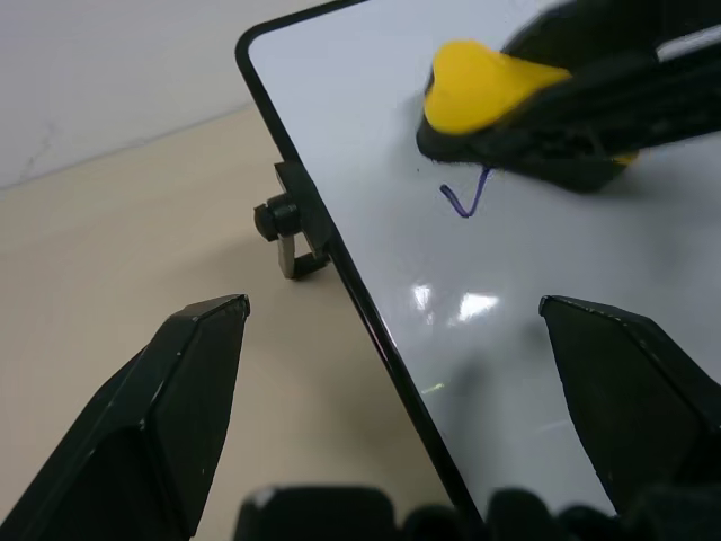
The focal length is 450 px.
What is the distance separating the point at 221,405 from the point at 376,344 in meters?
0.050

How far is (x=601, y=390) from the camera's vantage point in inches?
3.23

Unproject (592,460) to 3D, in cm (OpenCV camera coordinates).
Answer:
(4.4, 3.5, 8.3)

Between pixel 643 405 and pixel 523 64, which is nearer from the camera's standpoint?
pixel 643 405

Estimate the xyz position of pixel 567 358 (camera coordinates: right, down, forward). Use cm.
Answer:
(4.5, 1.8, 9.5)

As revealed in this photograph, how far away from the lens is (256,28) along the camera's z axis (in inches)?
6.17

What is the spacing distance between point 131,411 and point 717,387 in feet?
0.276

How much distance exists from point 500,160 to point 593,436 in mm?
87

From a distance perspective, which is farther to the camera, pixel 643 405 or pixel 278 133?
pixel 278 133

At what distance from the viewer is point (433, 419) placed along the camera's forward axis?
11.5 centimetres

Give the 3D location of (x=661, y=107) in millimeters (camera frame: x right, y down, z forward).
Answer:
(70, -39, 101)

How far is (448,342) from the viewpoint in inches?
4.82

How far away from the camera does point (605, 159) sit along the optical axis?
132mm

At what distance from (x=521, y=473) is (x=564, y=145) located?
0.089 m

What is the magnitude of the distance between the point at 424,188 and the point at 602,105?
2.08 inches

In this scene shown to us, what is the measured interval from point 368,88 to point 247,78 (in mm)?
41

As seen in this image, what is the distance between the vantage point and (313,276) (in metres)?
0.270

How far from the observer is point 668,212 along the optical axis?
136 millimetres

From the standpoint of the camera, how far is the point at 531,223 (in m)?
0.136

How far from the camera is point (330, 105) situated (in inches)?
5.82
